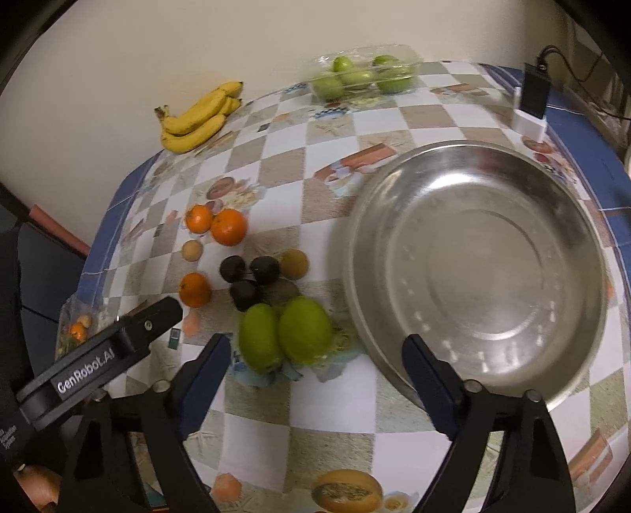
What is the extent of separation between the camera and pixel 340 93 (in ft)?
0.987

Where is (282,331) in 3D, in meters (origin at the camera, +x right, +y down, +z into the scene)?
(-0.023, 0.043, 0.168)

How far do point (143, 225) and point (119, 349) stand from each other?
1.299ft

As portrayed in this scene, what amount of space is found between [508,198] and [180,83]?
0.645 metres

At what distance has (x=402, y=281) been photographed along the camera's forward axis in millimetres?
179

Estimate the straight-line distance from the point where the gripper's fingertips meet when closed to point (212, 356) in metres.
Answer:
0.059

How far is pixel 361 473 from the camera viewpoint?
0.127 m

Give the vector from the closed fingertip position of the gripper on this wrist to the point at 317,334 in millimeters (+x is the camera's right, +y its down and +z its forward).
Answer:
(1, 6, 29)

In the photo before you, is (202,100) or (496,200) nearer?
(496,200)

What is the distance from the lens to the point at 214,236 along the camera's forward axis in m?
0.239

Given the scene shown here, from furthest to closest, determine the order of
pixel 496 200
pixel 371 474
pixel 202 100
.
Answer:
1. pixel 202 100
2. pixel 496 200
3. pixel 371 474

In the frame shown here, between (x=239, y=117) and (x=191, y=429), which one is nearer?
(x=191, y=429)

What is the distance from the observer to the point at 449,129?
0.224 metres

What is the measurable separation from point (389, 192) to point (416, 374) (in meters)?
0.152

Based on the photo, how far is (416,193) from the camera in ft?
0.648

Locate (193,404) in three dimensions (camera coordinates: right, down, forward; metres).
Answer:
(-0.042, 0.047, 0.068)

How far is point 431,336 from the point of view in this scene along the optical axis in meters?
0.157

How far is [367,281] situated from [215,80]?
54.1cm

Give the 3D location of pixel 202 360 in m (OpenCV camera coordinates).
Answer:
(-0.044, 0.035, 0.084)

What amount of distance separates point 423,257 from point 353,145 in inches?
6.44

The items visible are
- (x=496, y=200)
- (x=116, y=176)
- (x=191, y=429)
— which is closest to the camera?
(x=191, y=429)

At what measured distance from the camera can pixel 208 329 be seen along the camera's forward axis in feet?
0.739

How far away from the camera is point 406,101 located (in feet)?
0.876

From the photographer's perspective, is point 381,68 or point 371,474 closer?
point 371,474

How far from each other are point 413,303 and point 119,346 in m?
0.186

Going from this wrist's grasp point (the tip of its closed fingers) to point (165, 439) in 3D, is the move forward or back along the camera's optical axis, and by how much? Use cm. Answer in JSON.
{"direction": "back", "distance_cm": 8.4}

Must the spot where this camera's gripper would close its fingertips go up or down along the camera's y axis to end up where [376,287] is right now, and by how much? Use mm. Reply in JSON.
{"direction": "up", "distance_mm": 24}
